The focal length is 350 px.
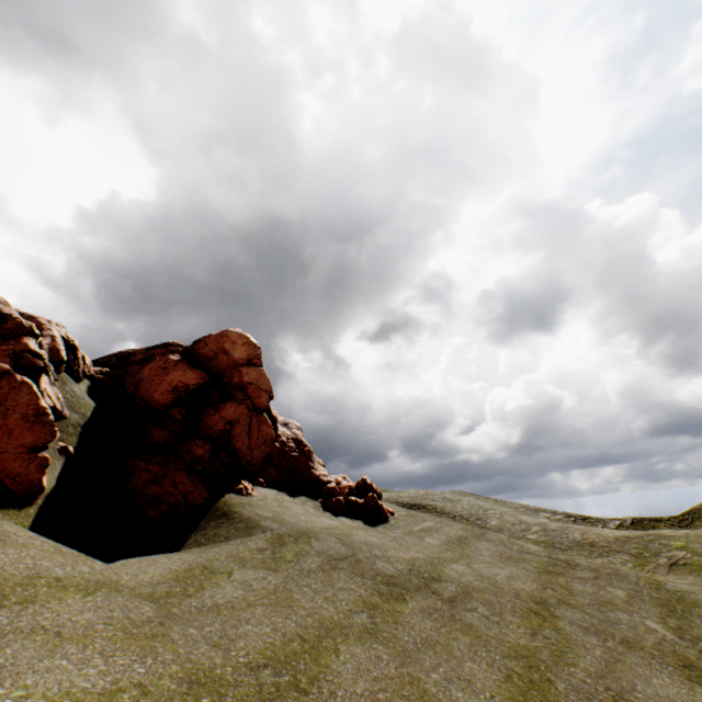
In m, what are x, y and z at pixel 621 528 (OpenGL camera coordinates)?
(34.57, -22.65, -44.88)

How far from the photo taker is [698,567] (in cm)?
2247

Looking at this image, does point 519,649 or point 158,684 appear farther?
point 519,649

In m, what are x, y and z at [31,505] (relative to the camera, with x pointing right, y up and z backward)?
(-7.55, -3.64, -8.29)

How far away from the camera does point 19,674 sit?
3.98m

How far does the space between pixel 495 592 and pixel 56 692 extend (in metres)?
10.2

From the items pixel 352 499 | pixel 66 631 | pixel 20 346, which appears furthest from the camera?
pixel 352 499

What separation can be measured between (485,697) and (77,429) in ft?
43.6

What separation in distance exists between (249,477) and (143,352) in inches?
337

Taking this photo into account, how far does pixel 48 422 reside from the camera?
9.02 metres

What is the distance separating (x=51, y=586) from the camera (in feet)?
19.6

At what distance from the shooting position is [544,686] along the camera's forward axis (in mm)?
6895

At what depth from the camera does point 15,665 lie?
408cm

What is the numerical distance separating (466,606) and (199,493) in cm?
929

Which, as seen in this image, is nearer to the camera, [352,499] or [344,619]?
[344,619]

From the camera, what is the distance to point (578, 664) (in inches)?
304

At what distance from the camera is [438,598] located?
30.5 ft

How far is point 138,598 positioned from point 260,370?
12.5 meters

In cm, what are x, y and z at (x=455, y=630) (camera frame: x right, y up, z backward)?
(243, -649, -816)

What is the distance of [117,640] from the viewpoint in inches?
204

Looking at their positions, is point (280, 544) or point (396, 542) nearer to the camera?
point (280, 544)

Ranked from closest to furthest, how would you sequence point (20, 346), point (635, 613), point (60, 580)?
point (60, 580)
point (20, 346)
point (635, 613)

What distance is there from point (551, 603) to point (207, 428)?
46.4ft
